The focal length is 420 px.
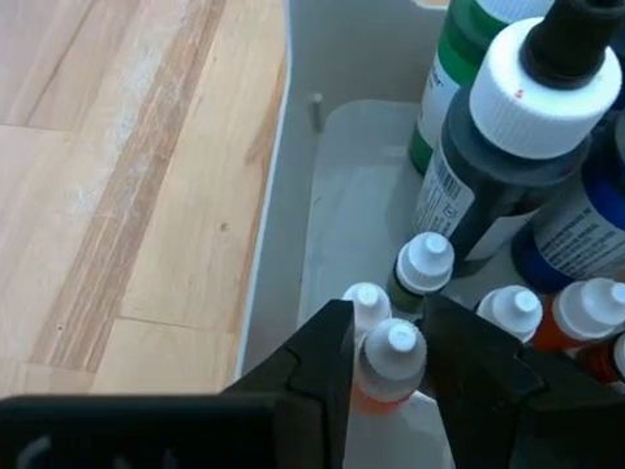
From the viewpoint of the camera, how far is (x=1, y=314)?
0.174 meters

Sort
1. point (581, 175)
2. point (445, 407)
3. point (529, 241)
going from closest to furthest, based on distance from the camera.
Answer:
point (445, 407) < point (581, 175) < point (529, 241)

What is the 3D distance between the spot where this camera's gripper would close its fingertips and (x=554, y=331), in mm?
60

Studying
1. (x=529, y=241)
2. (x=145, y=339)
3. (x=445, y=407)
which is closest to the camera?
(x=445, y=407)

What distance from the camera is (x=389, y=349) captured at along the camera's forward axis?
9.0cm

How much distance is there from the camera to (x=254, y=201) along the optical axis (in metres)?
0.185

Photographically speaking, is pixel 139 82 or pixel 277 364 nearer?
pixel 277 364

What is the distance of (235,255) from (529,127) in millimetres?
123

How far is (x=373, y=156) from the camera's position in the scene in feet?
0.612

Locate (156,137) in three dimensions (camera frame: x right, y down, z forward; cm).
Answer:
(-7.1, -4.5, 20.0)

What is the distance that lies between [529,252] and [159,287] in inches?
5.62

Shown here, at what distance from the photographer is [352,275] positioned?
0.168 m

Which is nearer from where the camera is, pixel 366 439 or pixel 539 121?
pixel 539 121

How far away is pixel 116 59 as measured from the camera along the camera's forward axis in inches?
8.63

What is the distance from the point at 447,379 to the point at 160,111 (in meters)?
0.179

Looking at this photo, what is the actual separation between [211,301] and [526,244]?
4.79 inches

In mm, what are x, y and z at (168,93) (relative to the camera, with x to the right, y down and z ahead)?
(-69, -68, 209)

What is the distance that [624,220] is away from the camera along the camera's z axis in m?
0.103

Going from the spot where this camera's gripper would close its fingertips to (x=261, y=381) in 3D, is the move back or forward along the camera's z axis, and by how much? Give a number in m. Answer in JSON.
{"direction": "back", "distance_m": 0.045}

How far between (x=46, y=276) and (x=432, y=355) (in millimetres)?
159

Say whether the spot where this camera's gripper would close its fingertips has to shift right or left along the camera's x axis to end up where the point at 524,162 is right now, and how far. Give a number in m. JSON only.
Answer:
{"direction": "right", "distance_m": 0.030}

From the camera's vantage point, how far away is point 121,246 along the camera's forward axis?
0.181 meters

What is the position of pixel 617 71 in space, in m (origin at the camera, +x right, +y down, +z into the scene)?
(0.065, -0.035, 0.084)

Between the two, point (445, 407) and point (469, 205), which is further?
point (469, 205)

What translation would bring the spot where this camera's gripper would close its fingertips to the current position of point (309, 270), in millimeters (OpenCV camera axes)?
(-21, -5, 63)

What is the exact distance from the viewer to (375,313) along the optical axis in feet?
0.374
